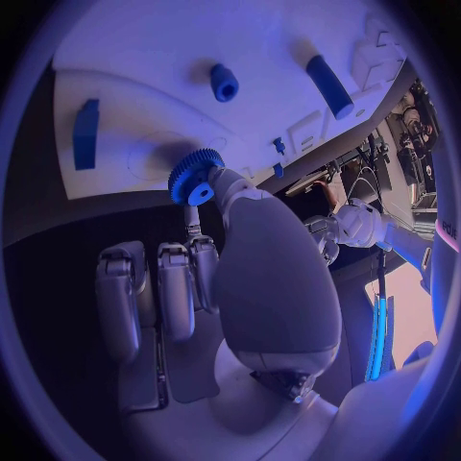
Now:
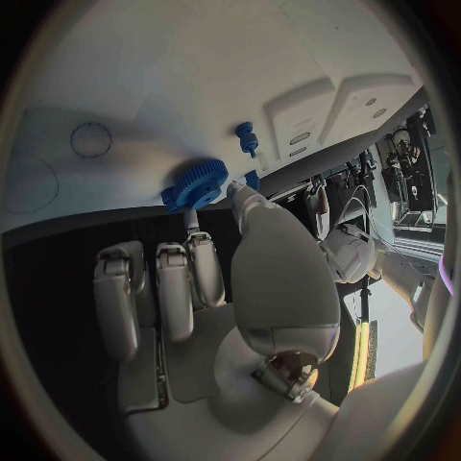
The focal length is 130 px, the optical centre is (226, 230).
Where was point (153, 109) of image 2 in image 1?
[245, 135]
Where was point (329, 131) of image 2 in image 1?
[326, 132]
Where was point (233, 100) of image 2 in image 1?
[275, 129]
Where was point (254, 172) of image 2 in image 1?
[279, 164]
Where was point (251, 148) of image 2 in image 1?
[281, 150]
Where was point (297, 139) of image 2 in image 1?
[305, 141]
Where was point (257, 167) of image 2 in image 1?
[282, 160]
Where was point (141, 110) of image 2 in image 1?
[242, 135]
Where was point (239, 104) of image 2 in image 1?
[277, 130]
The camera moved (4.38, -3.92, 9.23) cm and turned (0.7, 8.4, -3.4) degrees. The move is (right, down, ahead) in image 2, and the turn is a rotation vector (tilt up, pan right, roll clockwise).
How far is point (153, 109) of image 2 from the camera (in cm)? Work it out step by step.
In image 1: (245, 135)
Lens distortion: too large to triangulate
Depth by eye ≈ 4.8 cm
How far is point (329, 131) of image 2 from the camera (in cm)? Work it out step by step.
In image 1: (326, 132)
Lens distortion: too large to triangulate
Depth by eye ≈ 10.7 cm
